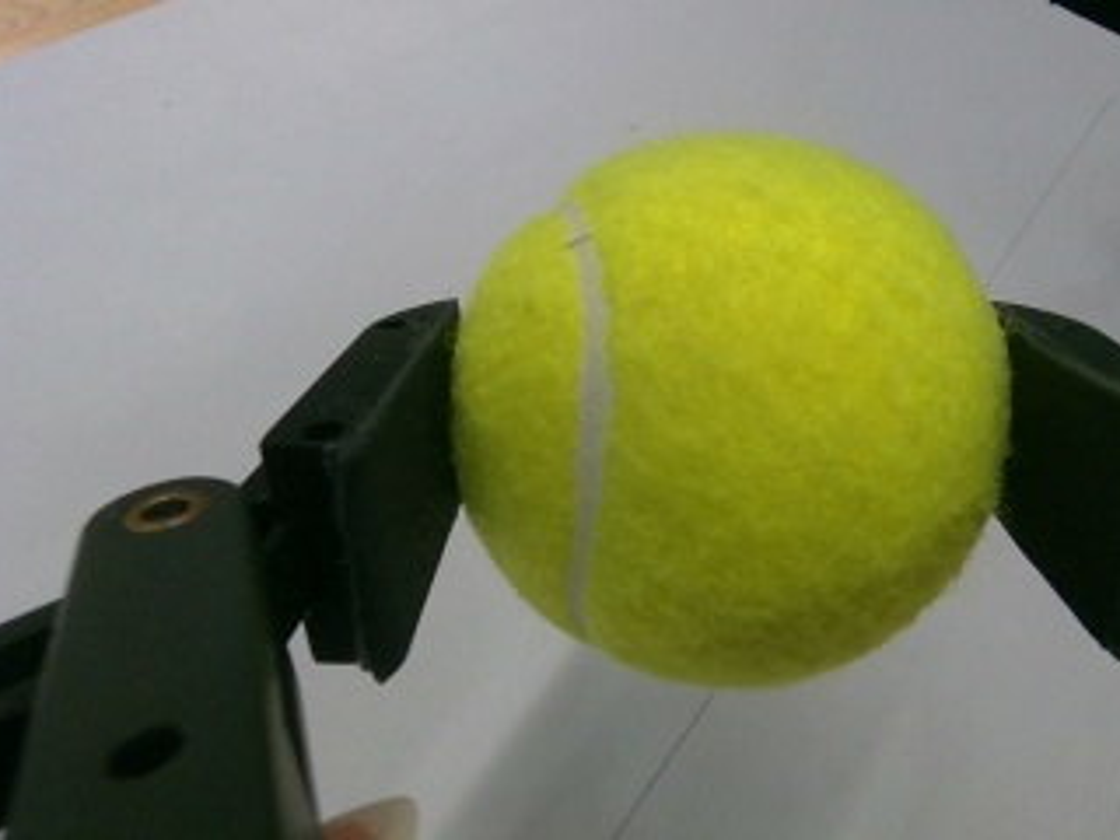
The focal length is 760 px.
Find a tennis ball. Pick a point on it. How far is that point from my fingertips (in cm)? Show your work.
Where the fingertips would meet: pixel (705, 387), depth ≈ 10.8 cm
Tennis ball: pixel (729, 351), depth ≈ 7.7 cm
Forward = object depth - fingertip depth = 7.7 - 10.8 = -3.1 cm
Right of the fingertips ≈ 0.1 cm
Down from the fingertips ≈ -0.2 cm
Straight-line distance = sqrt(forward^2 + right^2 + down^2) = sqrt((-3.1)^2 + 0.1^2 + (-0.2)^2) = 3.1 cm
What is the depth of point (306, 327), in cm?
21.2
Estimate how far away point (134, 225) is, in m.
0.222
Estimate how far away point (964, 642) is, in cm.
19.2
